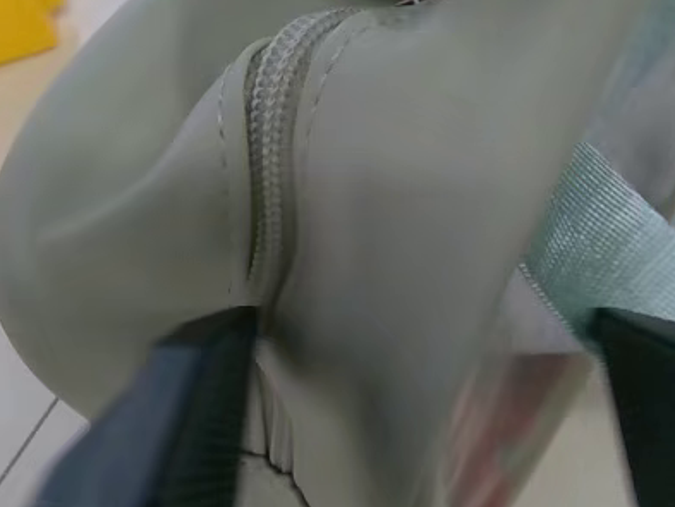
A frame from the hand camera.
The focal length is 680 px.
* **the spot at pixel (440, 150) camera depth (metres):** 0.083
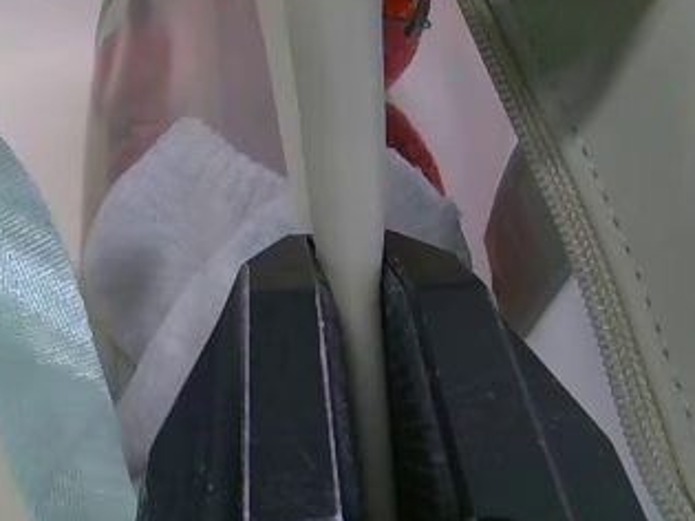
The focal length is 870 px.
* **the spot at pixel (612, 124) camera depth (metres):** 0.117
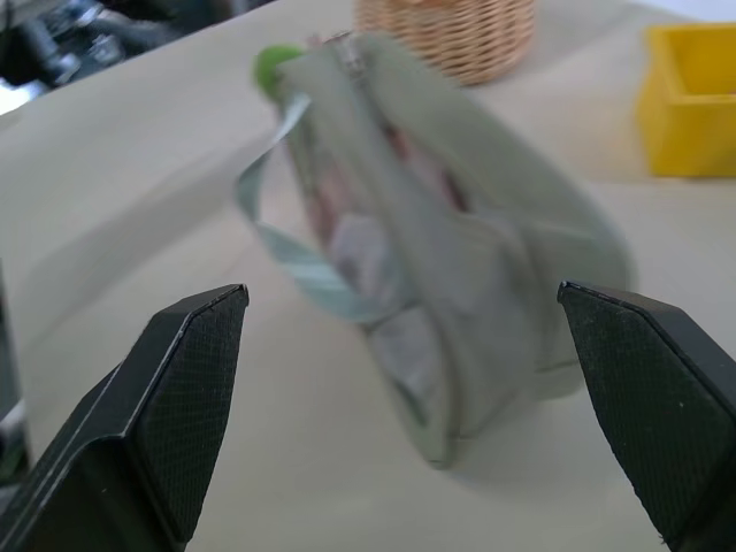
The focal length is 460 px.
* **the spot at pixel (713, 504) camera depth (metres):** 0.062
